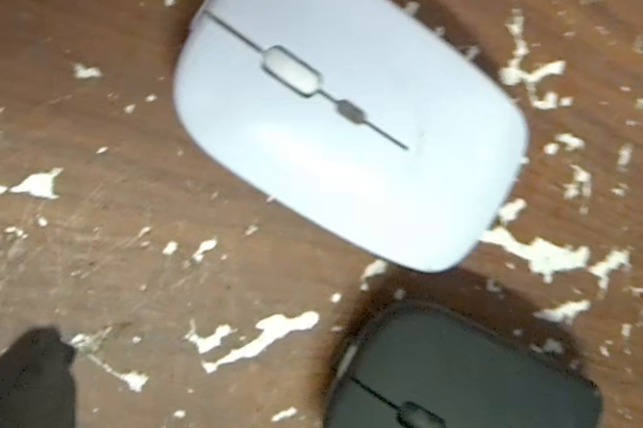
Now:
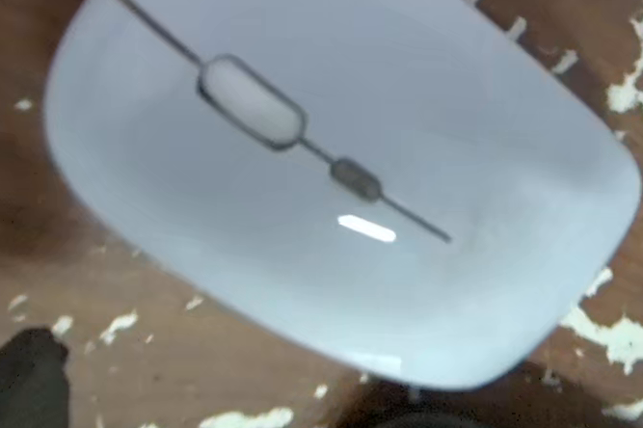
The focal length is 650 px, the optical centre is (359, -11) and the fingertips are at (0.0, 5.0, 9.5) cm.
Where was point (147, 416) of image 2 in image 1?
[222, 318]
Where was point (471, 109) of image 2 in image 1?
[413, 73]
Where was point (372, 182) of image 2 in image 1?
[360, 113]
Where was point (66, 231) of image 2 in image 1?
[173, 182]
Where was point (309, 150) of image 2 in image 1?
[324, 96]
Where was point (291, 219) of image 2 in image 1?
[316, 137]
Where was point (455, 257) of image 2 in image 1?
[412, 159]
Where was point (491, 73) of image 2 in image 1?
[424, 54]
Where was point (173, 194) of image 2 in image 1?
[250, 128]
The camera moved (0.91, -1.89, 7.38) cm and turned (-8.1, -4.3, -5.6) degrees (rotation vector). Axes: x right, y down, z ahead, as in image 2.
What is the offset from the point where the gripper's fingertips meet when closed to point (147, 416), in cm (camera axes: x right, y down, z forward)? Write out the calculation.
Same point in image 1: (222, 318)
Lens distortion: small
Without the rotation = (222, 318) rotated by (8.1, 4.3, 5.6) degrees = (254, 195)
Shift in y = 195 - 416 = -221 px
Pixels from centre = 195 - (-11) = 206 px
Depth = (focal length × move down - pixels from centre × move ahead) / shift = (650 × (-1.89) - 206 × 7.38) / (-221) = (-1228.5 - 1520.28) / (-221) = -2748.78 / (-221) = 12.4 cm
Right of the camera ≈ -4.1 cm
Down from the camera ≈ 7.6 cm
From the fingertips = (right, down, depth) - fingertips = (-4.1, 7.6, 12.4) - (0.0, 5.0, 9.5) = (-4.1, 2.6, 2.9) cm
Is that point where the fingertips would close? no
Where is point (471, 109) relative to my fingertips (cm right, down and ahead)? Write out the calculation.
Same point in image 1: (413, 73)
Lens distortion: small
Without the rotation = (413, 73) rotated by (8.1, 4.3, 5.6) degrees = (458, -12)
Shift in y = -12 - 109 = -121 px
Pixels from centre = -12 - (-11) = -1 px
Depth = (focal length × move down - pixels from centre × move ahead) / shift = (650 × (-1.89) - (-1) × 7.38) / (-121) = (-1228.5 - (-7.38)) / (-121) = -1221.12 / (-121) = 10.1 cm
Right of the camera ≈ 1.7 cm
Down from the camera ≈ 1.7 cm
From the fingertips = (right, down, depth) - fingertips = (1.7, 1.7, 10.1) - (0.0, 5.0, 9.5) = (1.7, -3.3, 0.6) cm
Is that point where the fingertips would close? no
